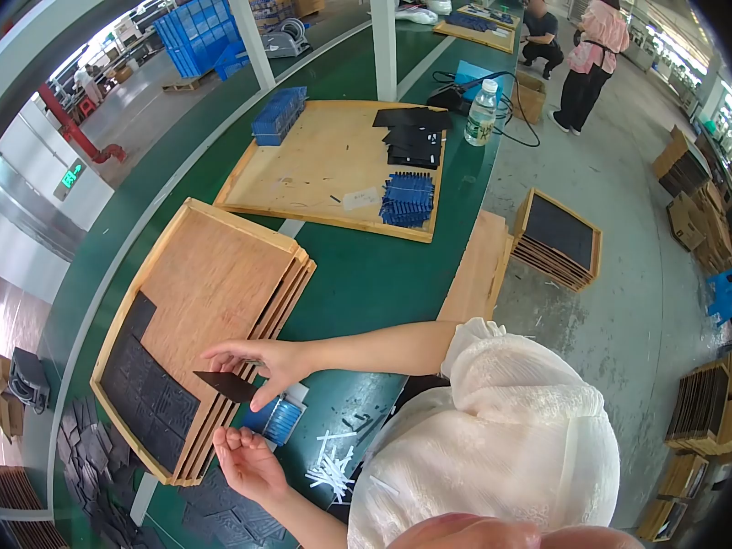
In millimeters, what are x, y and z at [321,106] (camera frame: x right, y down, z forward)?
(-118, -465, 670)

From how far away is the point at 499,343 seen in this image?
0.282 meters

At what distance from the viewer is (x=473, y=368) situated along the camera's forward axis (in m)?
0.294

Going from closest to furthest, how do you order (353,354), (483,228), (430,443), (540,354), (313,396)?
(540,354), (430,443), (353,354), (313,396), (483,228)

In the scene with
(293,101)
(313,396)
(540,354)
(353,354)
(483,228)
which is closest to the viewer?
(540,354)

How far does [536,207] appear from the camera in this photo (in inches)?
44.34

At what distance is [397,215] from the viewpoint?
50.2cm

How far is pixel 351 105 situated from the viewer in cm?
65.5

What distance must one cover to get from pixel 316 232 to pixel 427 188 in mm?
229

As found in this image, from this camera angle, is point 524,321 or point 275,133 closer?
point 275,133

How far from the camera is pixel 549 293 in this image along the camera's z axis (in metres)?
1.170

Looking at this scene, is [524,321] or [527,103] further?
[527,103]

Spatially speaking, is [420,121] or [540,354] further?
[420,121]

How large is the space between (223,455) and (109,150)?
2871 mm

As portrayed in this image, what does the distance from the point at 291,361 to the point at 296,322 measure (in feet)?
0.444

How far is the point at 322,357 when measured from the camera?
13.90 inches

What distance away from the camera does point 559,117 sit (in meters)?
1.606

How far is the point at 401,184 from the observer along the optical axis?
0.523 m

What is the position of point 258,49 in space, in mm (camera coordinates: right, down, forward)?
(-316, -690, 606)

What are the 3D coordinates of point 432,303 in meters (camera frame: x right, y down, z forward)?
(0.112, 0.048, 0.461)

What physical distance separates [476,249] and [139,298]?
97.7 cm

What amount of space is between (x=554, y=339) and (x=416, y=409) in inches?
39.98

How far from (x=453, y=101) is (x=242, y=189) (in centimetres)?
60.2
